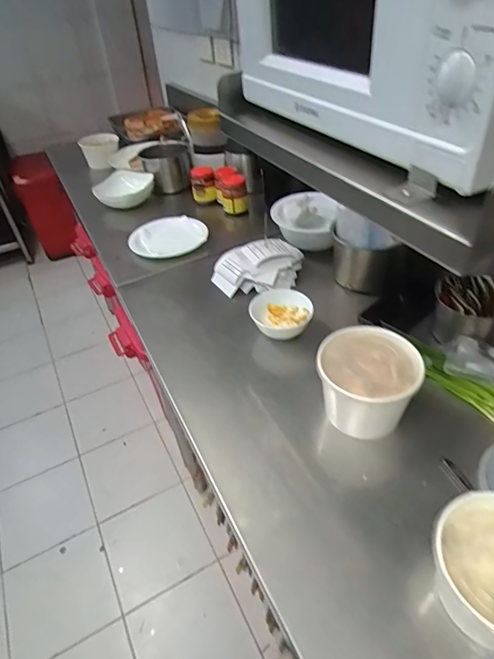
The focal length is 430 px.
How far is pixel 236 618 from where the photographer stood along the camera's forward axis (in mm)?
1195

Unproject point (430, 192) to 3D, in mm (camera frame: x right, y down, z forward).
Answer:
(173, -129, 402)

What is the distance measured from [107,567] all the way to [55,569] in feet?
0.555

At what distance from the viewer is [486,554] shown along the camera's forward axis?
416 mm

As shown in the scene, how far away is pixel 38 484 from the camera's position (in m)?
1.562

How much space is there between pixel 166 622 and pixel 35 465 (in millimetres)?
769

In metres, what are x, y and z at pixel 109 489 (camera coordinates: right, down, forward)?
(-0.487, 0.565, 1.516)

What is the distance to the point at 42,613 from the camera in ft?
4.065

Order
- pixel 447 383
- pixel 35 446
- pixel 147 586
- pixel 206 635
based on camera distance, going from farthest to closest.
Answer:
pixel 35 446, pixel 147 586, pixel 206 635, pixel 447 383

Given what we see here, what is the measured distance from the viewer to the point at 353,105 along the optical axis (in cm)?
46.7

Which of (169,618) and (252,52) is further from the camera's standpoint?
(169,618)

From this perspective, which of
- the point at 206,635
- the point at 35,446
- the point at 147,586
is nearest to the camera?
the point at 206,635

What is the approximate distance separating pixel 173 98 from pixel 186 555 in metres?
1.776

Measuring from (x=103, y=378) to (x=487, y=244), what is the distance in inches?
70.87

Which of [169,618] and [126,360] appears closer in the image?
[169,618]

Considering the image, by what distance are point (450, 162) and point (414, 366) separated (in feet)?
0.900

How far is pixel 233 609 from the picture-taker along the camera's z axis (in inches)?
47.78

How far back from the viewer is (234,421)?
0.646 meters

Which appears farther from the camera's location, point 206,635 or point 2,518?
point 2,518

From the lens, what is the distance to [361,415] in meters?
0.599

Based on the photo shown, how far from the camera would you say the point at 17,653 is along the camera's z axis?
1163 mm

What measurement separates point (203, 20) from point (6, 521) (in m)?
1.777

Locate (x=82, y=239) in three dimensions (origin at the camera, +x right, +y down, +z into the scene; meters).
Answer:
(-0.659, -0.358, 1.709)
